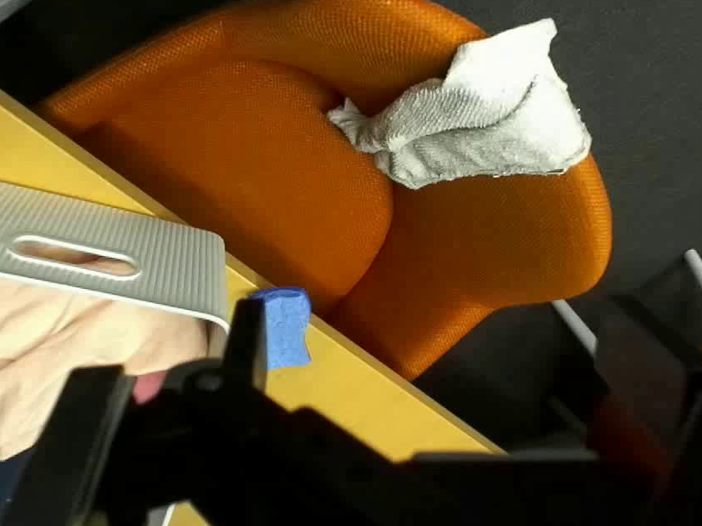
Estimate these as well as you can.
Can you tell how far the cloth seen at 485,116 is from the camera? 58.4 cm
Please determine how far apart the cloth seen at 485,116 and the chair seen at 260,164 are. 44.2 cm
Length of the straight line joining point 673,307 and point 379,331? 129.4 cm
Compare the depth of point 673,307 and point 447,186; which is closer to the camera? point 447,186
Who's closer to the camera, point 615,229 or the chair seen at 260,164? the chair seen at 260,164
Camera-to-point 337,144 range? 94.0 cm
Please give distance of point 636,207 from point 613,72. 40.2 cm
